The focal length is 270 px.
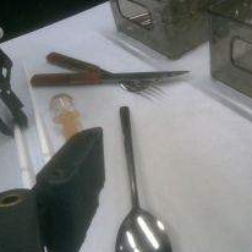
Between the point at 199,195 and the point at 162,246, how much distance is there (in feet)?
0.164

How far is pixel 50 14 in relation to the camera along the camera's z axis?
1.167 m

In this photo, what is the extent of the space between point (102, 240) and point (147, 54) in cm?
25.0

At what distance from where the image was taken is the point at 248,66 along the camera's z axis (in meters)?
0.280

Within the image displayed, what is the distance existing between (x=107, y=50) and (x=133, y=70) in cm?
7.4

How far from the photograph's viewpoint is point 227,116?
0.247 m

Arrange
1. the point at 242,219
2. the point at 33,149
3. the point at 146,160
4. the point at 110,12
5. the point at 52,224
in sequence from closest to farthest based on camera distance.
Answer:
the point at 52,224, the point at 242,219, the point at 146,160, the point at 33,149, the point at 110,12

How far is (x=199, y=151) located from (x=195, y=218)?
0.204 feet

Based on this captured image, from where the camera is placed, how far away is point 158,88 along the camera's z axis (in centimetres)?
30.2

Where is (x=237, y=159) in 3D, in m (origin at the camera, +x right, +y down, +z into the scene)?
(0.093, 0.028, 0.211)

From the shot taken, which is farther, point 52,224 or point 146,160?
point 146,160

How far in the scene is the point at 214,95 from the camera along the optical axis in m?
0.272

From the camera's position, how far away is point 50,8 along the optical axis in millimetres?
1153

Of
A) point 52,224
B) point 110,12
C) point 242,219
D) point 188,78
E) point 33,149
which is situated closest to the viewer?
point 52,224

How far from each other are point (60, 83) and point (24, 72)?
0.079 meters

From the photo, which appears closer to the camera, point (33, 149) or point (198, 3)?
point (33, 149)

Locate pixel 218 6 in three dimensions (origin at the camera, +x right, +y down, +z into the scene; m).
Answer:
(0.090, -0.117, 0.251)

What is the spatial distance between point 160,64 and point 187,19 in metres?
0.063

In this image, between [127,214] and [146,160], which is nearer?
[127,214]

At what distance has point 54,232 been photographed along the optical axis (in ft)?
0.238

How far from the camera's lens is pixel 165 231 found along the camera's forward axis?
177 mm

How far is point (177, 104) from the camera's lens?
276 millimetres

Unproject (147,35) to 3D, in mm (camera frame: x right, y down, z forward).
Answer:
(29, -120, 355)
